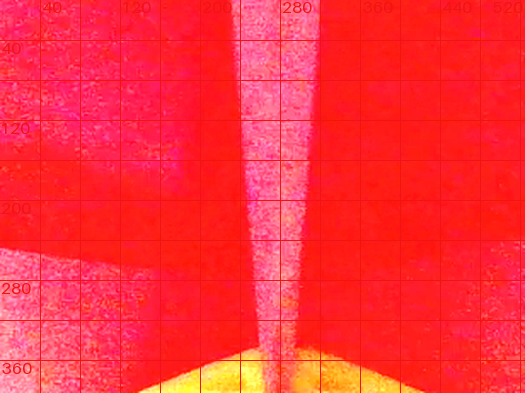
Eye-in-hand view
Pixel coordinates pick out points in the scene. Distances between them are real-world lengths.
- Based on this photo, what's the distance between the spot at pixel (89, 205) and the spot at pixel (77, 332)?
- 17 mm
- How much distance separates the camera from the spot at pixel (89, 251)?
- 82 mm
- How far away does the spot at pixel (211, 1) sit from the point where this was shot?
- 82 mm
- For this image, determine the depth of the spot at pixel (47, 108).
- 82 mm
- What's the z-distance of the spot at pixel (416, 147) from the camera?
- 83 mm
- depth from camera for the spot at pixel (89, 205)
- 82 mm
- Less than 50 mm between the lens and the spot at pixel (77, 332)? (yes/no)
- No
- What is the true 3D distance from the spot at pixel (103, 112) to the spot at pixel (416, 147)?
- 39 mm
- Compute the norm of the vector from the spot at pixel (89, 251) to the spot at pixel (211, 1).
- 34 mm
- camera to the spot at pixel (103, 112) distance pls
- 83 mm
